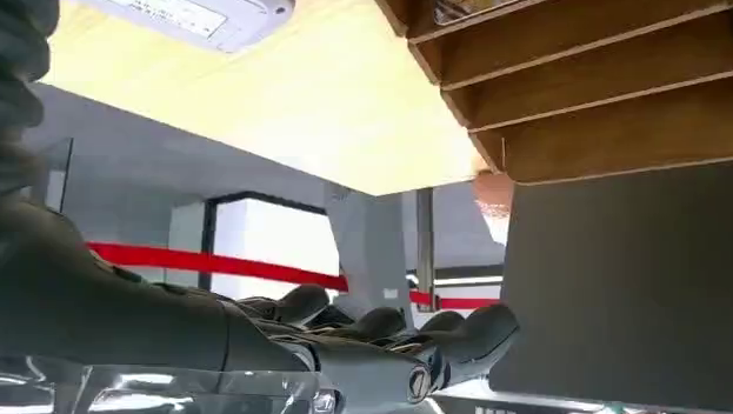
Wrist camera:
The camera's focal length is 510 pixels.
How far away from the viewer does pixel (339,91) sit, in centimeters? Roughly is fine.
Approx. 45cm
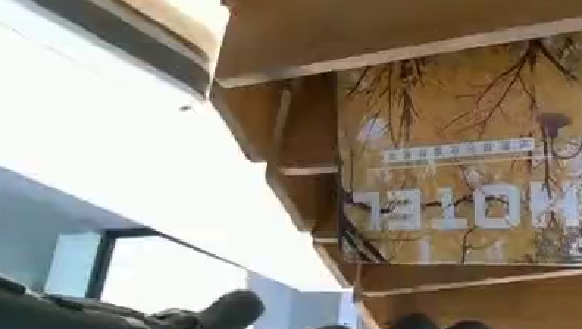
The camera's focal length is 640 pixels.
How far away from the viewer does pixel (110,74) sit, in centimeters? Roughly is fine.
Approx. 26cm
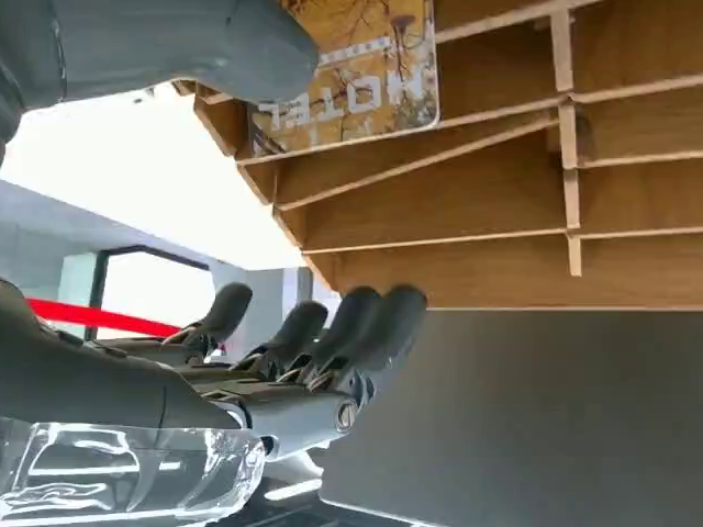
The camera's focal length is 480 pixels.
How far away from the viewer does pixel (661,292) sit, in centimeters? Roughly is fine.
Approx. 17cm
